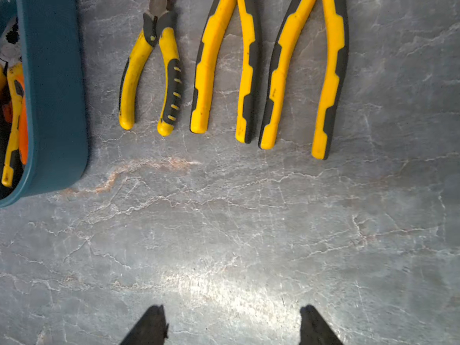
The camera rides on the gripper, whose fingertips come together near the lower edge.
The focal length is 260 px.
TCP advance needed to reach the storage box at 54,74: 0.18 m
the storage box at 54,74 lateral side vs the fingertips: left
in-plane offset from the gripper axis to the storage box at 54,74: 0.16 m to the left, 0.06 m up
